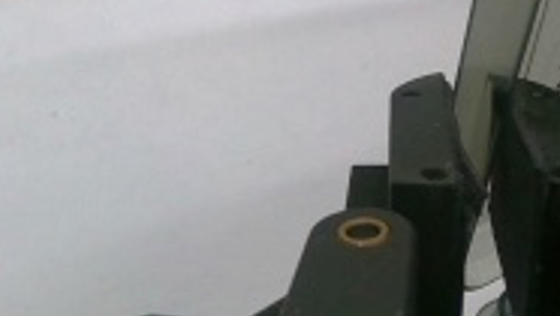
Along the camera's viewing axis, the spot at <121, 67> is 0.22 m out.
The nearer to the camera, of the spot at <203, 55> and the spot at <218, 194>, is the spot at <218, 194>.
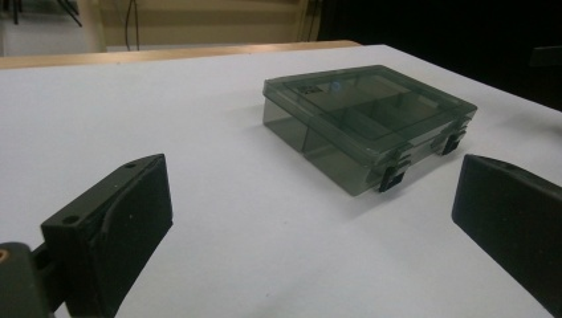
Along the camera's viewing axis, the spot at <182, 40> is 1.53 m out.
The nearer to the camera, of the spot at <204, 293> and the spot at <53, 44>, is the spot at <204, 293>.
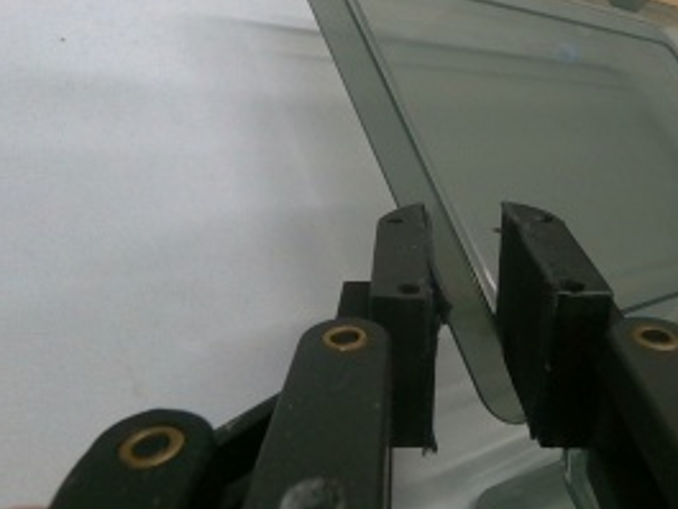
Along the camera's viewing axis, the spot at <24, 37> is 0.13 m out.
The nearer to the camera, of the spot at <584, 318> and the spot at <477, 47>, is the spot at <584, 318>.
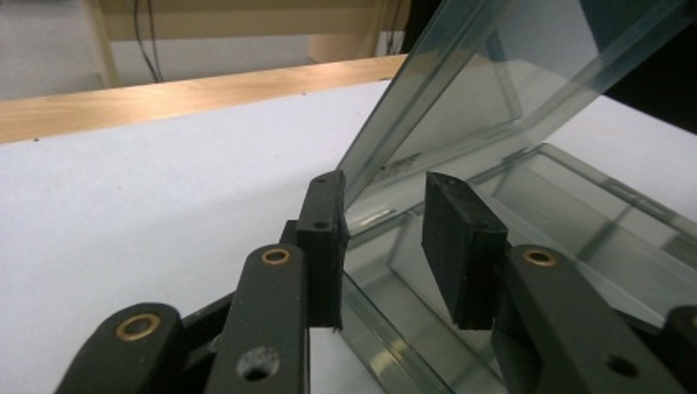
Along the camera's viewing axis, the spot at <40, 59> is 1.70 m out.
The nearer to the camera, of the spot at <63, 58> and the spot at <696, 143>, is the spot at <696, 143>.
